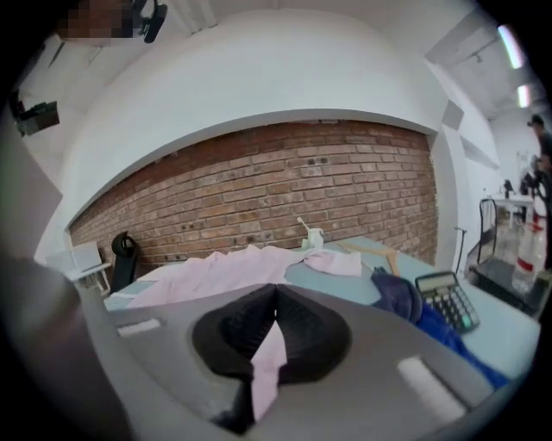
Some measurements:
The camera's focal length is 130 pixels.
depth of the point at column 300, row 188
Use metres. 0.666 metres.
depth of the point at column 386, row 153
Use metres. 0.643 metres.
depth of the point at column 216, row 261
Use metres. 0.617 metres.
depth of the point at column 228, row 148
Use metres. 0.644 metres.
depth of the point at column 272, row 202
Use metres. 0.672 metres.
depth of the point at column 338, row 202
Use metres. 0.672 metres.
